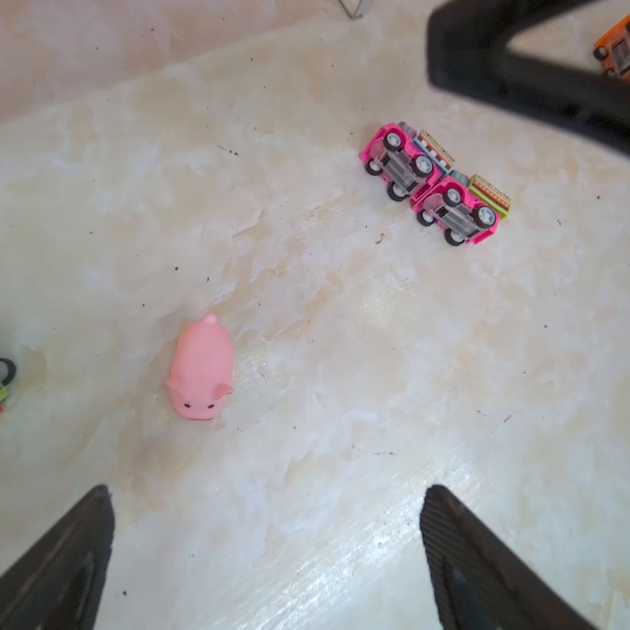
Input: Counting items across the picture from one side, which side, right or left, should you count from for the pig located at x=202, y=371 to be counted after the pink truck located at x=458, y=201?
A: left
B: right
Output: B: right
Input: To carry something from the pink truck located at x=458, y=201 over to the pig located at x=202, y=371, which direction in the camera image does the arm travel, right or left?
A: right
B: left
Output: B: left
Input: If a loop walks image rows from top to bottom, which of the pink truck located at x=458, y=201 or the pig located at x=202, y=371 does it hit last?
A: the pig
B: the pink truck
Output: A: the pig
